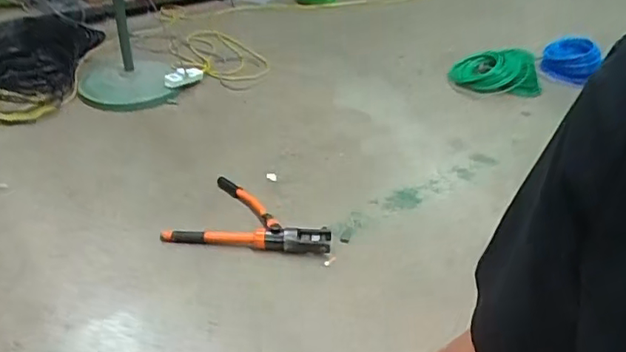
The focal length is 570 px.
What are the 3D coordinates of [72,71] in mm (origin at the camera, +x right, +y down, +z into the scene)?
(-916, -398, 2163)

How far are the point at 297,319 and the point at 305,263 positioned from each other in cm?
17.0

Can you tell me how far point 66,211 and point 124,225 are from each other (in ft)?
0.571

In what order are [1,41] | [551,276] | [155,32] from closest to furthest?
[551,276] → [1,41] → [155,32]

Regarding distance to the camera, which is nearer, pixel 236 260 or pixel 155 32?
pixel 236 260

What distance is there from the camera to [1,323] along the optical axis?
4.129 ft

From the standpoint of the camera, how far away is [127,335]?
4.145ft

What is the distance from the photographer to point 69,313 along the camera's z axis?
1298mm

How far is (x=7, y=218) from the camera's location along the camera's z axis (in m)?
1.542

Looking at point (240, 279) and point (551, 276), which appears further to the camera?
point (240, 279)

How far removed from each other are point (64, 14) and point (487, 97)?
6.259 feet

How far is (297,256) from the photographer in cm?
145.2

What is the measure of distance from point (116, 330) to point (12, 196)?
578 millimetres

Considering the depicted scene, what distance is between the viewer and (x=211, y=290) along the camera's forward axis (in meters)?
1.381

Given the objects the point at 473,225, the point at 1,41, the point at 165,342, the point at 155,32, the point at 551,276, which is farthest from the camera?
the point at 155,32

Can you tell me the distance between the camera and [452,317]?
1316 mm

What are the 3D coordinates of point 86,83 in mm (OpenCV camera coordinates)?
(-876, -356, 2195)

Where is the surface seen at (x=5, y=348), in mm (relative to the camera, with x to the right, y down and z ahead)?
(-664, 373, 1228)

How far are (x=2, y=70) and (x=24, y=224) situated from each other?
0.911 meters

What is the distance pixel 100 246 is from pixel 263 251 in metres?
0.422

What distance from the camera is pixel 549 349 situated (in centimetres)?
28.7

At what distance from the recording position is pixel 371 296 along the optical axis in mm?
1388

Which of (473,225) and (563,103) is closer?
(473,225)
